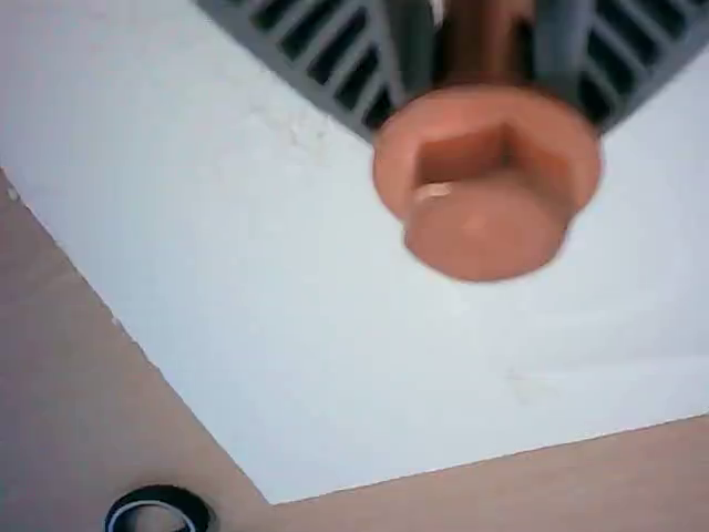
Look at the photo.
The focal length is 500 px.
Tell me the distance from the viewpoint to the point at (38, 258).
approx. 21.6 centimeters
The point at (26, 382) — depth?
approx. 22.6 centimeters
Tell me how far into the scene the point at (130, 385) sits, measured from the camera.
approx. 22.7 centimeters
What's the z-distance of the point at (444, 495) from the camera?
approx. 23.7 centimeters
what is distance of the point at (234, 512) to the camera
approx. 23.1 centimeters
